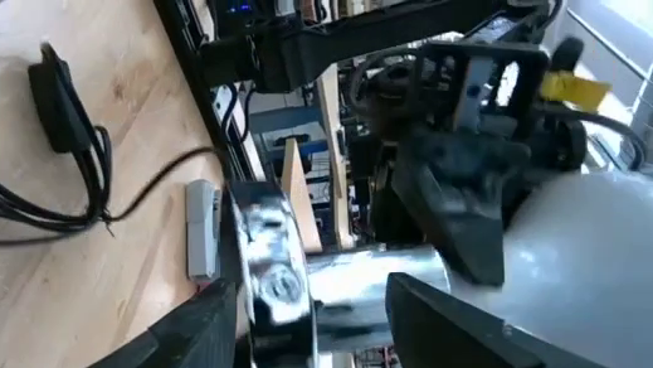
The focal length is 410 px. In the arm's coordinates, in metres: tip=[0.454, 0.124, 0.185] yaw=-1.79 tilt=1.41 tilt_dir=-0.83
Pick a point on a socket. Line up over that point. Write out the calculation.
Socket: pixel (277, 296)
Where the gripper would land: left of the picture
Error right in the picture ≈ 0.012 m
Error up in the picture ≈ 0.007 m
Picture right, in the arm's axes = (cos(yaw), sin(yaw)) = (cos(-1.79), sin(-1.79)) = (-0.217, -0.976)
Picture up, in the arm's axes = (-sin(yaw), cos(yaw)) = (0.976, -0.217)
Move = error right × picture right + error up × picture up = 0.012 × (-0.217, -0.976) + 0.007 × (0.976, -0.217) = (0.004, -0.013) m
Goal = tip + move = (0.454, 0.124) + (0.004, -0.013) = (0.458, 0.111) m
Distance to move = √(0.004² + (-0.013)²) = 0.014 m
Lined up before moving (within 0.02 m)? 0.014 < 0.02, so yes
